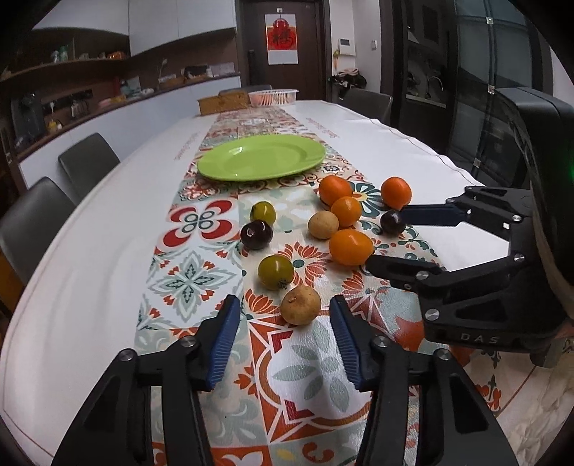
Q: What depth does the camera see the dark plum at (393, 221) at? (Unit: metres)
A: ~0.202 metres
Q: Can you tell if the white tablecloth at (108, 222) is closer to the camera than the orange at (351, 246)? Write 1 for yes and 0 for no.
A: 0
Q: The empty green plate at (261, 157) is how far from the camera? (Unit: metres)
A: ~0.372 metres
Q: At what distance from the camera does the wooden box at (222, 104) appear? (Unit: metres)
A: ~0.923 metres
Q: Does the pink basket at (273, 97) lie farther from the camera than the tan round fruit at (300, 305)? Write 1 for yes and 0 for no.
A: 1
Q: From the camera's viewpoint, is point (195, 173) closer in than point (294, 72)? Write 1 for yes and 0 for no.
A: 1
Q: Would you say point (187, 159) sits under 0.18 metres away from the camera? Write 1 for yes and 0 for no.
A: 0
Q: So how far away from us is point (119, 108) in this picture? (Unit: metres)
A: ~0.994 metres
